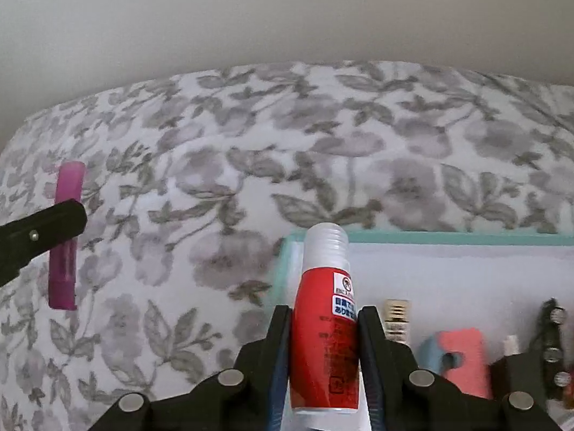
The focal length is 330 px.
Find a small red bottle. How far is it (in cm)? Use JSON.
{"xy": [322, 367], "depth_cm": 10.3}
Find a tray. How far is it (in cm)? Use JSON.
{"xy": [490, 285], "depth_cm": 23.0}
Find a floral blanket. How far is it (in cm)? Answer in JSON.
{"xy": [206, 168], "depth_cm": 32.3}
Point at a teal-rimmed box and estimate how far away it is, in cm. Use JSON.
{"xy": [517, 238], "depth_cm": 21.9}
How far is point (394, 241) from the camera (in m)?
0.242
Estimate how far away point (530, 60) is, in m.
0.357
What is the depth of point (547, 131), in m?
0.297
